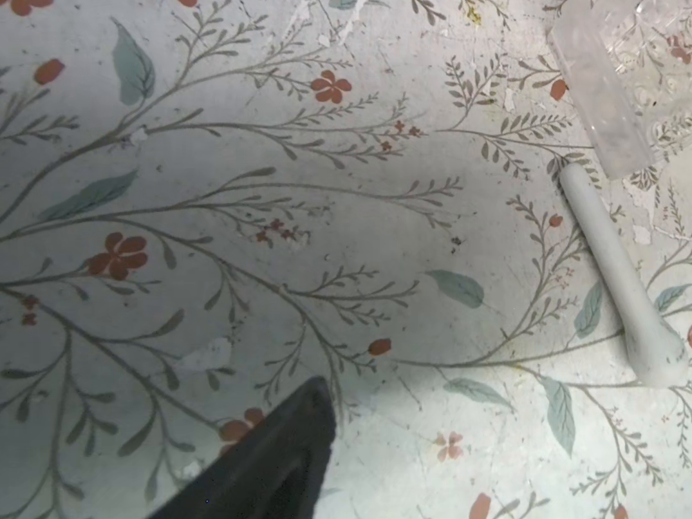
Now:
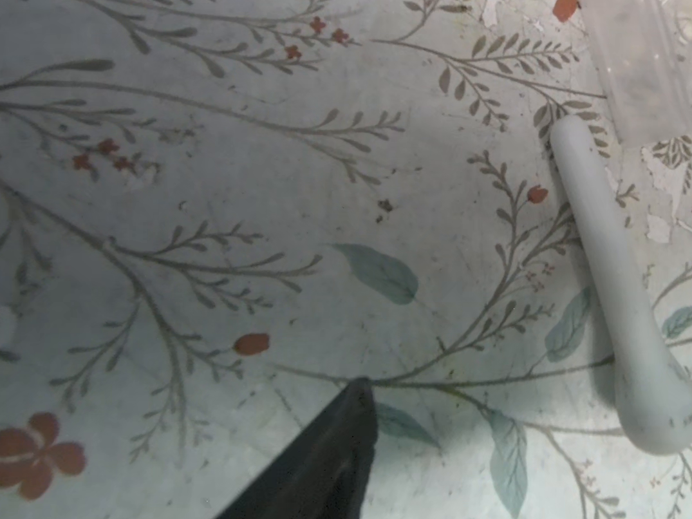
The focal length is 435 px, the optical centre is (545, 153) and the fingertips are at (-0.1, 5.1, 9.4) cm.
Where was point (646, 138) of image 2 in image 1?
[624, 171]
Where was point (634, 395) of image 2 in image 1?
[641, 356]
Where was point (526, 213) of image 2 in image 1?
[550, 234]
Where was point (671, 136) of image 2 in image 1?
[641, 168]
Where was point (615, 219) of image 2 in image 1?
[611, 231]
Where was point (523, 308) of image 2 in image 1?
[556, 301]
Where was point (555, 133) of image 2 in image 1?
[562, 177]
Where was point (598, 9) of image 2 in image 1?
[580, 88]
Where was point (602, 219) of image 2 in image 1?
[602, 232]
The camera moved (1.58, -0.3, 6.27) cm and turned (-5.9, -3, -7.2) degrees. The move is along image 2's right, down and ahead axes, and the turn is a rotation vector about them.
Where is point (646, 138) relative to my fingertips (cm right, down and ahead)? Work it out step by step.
In image 1: (624, 171)
Lens distortion: small
With the camera's turn undone = (624, 171) rotated by (5.9, 3, 7.2) degrees = (648, 138)
Disparity in x = 648 − 646 = 2 px, too small to triangulate
Depth ≈ 13.4 cm
Right of the camera = (x − centre x) × depth / focal length = (646 − 545) × 13.4 / 435 = 3.1 cm
Down from the camera = (y − centre y) × depth / focal length = (138 − 153) × 13.4 / 435 = -0.5 cm
From the fingertips = (right, down, depth) − fingertips = (3.1, -0.5, 13.4) − (-0.1, 5.1, 9.4) = (3.2, -5.6, 4.0) cm
Between the fingers? no
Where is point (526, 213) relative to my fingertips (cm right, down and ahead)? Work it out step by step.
In image 1: (550, 234)
Lens distortion: small
With the camera's turn undone = (550, 234) rotated by (5.9, 3, 7.2) degrees = (565, 190)
Disparity in x = 565 − 526 = 39 px
Pixels from centre = 565 − 545 = 20 px
Depth = (focal length × move right − pixels from centre × move ahead) / disparity = (435 × 1.58 − 20 × 6.27) / 39 = (687.3 − 125.4) / 39 = 561.9 / 39 = 14.4 cm
Right of the camera = (x − centre x) × depth / focal length = (526 − 545) × 14.4 / 435 = -0.6 cm
Down from the camera = (y − centre y) × depth / focal length = (213 − 153) × 14.4 / 435 = 2.0 cm
From the fingertips = (right, down, depth) − fingertips = (-0.6, 2.0, 14.4) − (-0.1, 5.1, 9.4) = (-0.5, -3.1, 5.0) cm
Between the fingers? no
